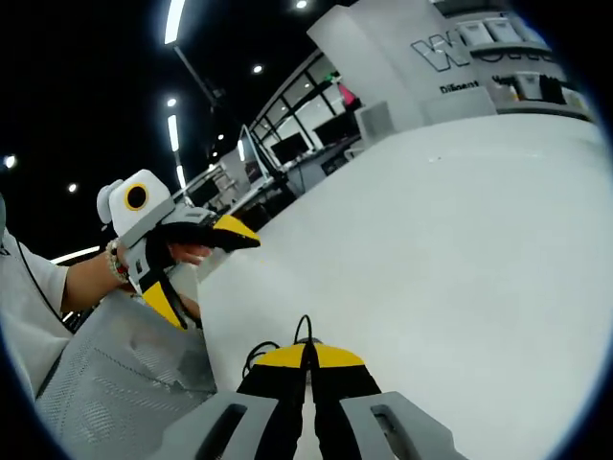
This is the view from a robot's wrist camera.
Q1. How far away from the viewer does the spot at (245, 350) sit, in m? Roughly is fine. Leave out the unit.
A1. 0.22

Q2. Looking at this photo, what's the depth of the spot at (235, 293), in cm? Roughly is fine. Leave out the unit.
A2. 36

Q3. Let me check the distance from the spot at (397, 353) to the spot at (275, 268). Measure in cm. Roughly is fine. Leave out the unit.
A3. 27

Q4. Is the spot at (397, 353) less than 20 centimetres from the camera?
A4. Yes

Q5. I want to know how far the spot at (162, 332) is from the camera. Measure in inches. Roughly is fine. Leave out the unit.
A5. 10

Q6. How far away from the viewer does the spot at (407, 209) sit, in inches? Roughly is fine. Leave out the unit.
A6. 11

